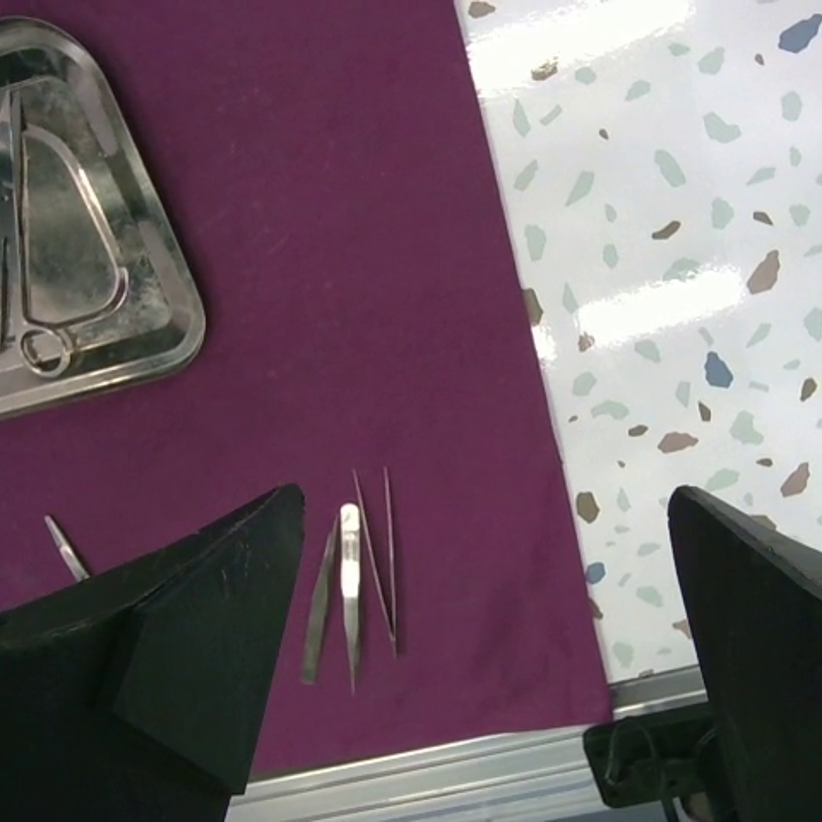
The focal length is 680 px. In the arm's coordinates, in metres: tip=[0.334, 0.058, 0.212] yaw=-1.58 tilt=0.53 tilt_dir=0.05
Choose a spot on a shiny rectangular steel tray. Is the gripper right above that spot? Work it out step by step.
Shiny rectangular steel tray: at (95, 309)
Where the gripper would land: (504, 319)
Error right in the image ~ -0.207 m
Error up in the image ~ 0.005 m
Image right, in the arm's axes = (cos(yaw), sin(yaw)) = (cos(-1.58), sin(-1.58)) = (-0.009, -1.000)
Image up, in the arm's axes = (-sin(yaw), cos(yaw)) = (1.000, -0.009)
Move = error right * image right + error up * image up = -0.207 * (-0.009, -1.000) + 0.005 * (1.000, -0.009) = (0.007, 0.207) m
Target = tip + move = (0.334, 0.058) + (0.007, 0.207) = (0.341, 0.265) m
Distance to move = sqrt(0.007**2 + 0.207**2) = 0.207 m
Lined up (within 0.02 m)? 0.207 >= 0.02, so no
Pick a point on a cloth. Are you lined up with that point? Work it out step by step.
Cloth: at (309, 132)
Where the gripper would land: (504, 319)
Error right in the image ~ -0.090 m
Error up in the image ~ 0.087 m
Image right, in the arm's axes = (cos(yaw), sin(yaw)) = (cos(-1.58), sin(-1.58)) = (-0.009, -1.000)
Image up, in the arm's axes = (-sin(yaw), cos(yaw)) = (1.000, -0.009)
Move = error right * image right + error up * image up = -0.090 * (-0.009, -1.000) + 0.087 * (1.000, -0.009) = (0.088, 0.089) m
Target = tip + move = (0.334, 0.058) + (0.088, 0.089) = (0.422, 0.147) m
Distance to move = sqrt(0.088**2 + 0.089**2) = 0.125 m
Lined up (within 0.02 m)? 0.125 >= 0.02, so no
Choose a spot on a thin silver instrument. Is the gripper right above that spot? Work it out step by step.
Thin silver instrument: at (319, 600)
Where the gripper would land: (504, 319)
Error right in the image ~ -0.109 m
Error up in the image ~ -0.172 m
Image right, in the arm's axes = (cos(yaw), sin(yaw)) = (cos(-1.58), sin(-1.58)) = (-0.009, -1.000)
Image up, in the arm's axes = (-sin(yaw), cos(yaw)) = (1.000, -0.009)
Move = error right * image right + error up * image up = -0.109 * (-0.009, -1.000) + (-0.172) * (1.000, -0.009) = (-0.171, 0.111) m
Target = tip + move = (0.334, 0.058) + (-0.171, 0.111) = (0.163, 0.169) m
Distance to move = sqrt((-0.171)**2 + 0.111**2) = 0.204 m
Lined up (within 0.02 m)? 0.204 >= 0.02, so no
